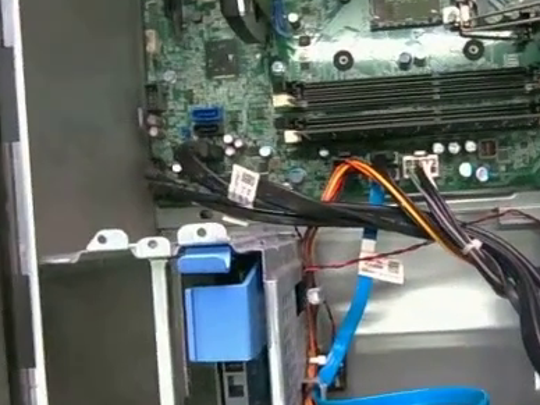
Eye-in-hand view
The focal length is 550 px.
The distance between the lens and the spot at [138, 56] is 13.5 in.
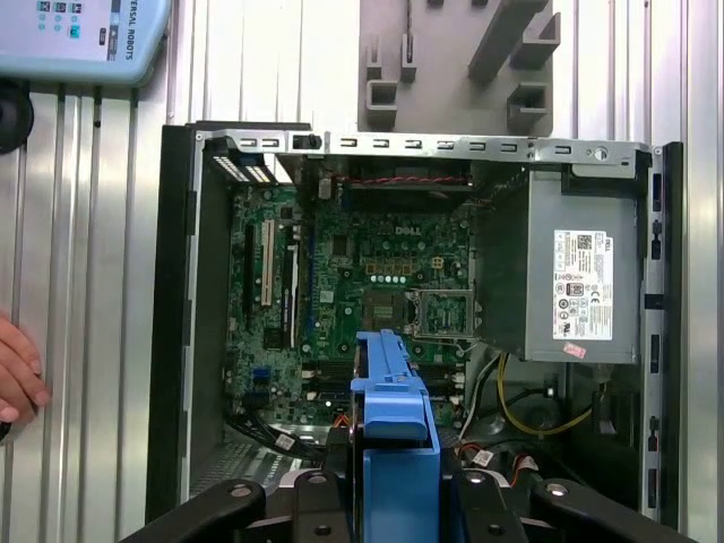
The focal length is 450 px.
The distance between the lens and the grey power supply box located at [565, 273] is 12.5 in.
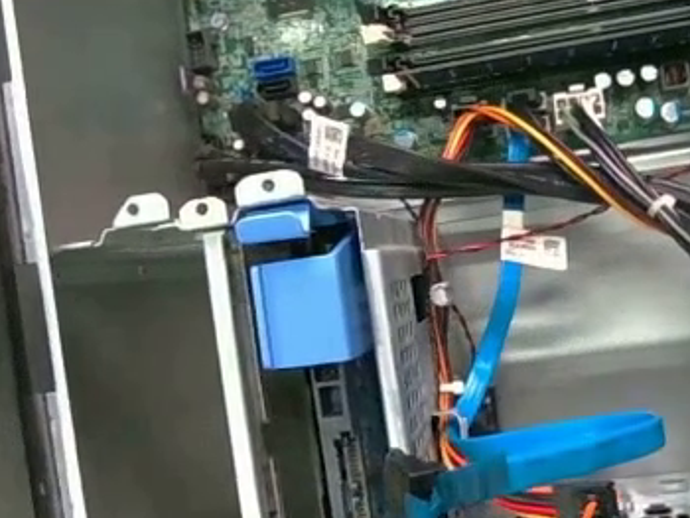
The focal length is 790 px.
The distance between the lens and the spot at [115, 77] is 10.8 in.
